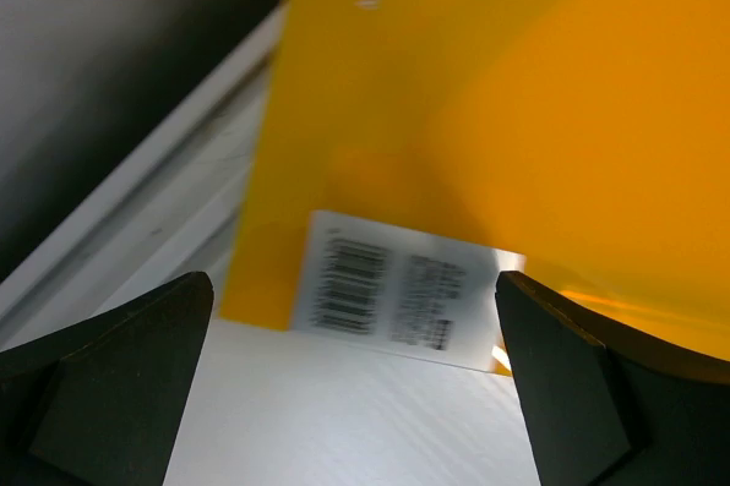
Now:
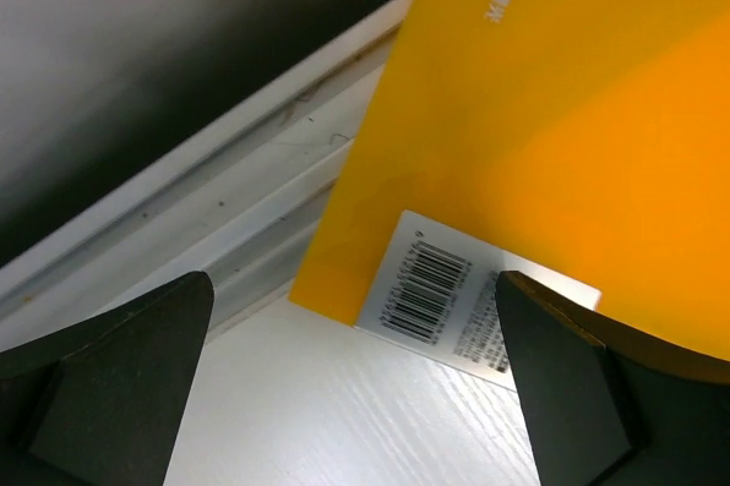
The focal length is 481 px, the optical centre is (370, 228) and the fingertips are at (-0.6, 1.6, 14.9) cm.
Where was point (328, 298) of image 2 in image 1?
[258, 309]
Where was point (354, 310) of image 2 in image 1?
[283, 315]
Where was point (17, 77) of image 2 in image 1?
out of view
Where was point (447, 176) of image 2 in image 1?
[351, 170]
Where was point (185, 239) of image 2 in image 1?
[122, 273]
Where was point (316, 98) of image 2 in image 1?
[229, 112]
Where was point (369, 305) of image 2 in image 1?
[297, 308]
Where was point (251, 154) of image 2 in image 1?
[175, 179]
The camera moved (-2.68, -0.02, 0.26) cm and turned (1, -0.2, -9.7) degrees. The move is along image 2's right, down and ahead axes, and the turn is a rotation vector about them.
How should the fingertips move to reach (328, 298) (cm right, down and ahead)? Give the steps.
In image 1: (258, 309)
Lens distortion: small
Corrected for the turn = (258, 309) rotated by (-1, 0.2, 9.7) degrees = (247, 298)
Disparity in x = 247 − 328 = -81 px
Pixels from centre = 247 − 370 = -123 px
Depth = (focal length × move right − pixels from centre × move ahead) / disparity = (481 × (-2.68) − (-123) × 0.26) / (-81) = (-1289.08 − (-31.98)) / (-81) = -1257.1 / (-81) = 15.5 cm
Right of the camera = (x − centre x) × depth / focal length = (328 − 370) × 15.5 / 481 = -1.4 cm
Down from the camera = (y − centre y) × depth / focal length = (298 − 228) × 15.5 / 481 = 2.3 cm
Offset = (right, down, depth) − fingertips = (-1.4, 2.3, 15.5) − (-0.6, 1.6, 14.9) = (-0.8, 0.7, 0.6) cm
If I closed now, would that point be between the fingertips? yes
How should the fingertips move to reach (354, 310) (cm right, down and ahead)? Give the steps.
In image 1: (283, 315)
Lens distortion: small
Corrected for the turn = (283, 315) rotated by (-1, 0.2, 9.7) degrees = (270, 308)
Disparity in x = 270 − 354 = -84 px
Pixels from centre = 270 − 370 = -100 px
Depth = (focal length × move right − pixels from centre × move ahead) / disparity = (481 × (-2.68) − (-100) × 0.26) / (-84) = (-1289.08 − (-26)) / (-84) = -1263.08 / (-84) = 15.0 cm
Right of the camera = (x − centre x) × depth / focal length = (354 − 370) × 15.0 / 481 = -0.5 cm
Down from the camera = (y − centre y) × depth / focal length = (310 − 228) × 15.0 / 481 = 2.6 cm
Offset = (right, down, depth) − fingertips = (-0.5, 2.6, 15.0) − (-0.6, 1.6, 14.9) = (0.1, 1.0, 0.1) cm
If I closed now, would that point be between the fingertips? yes
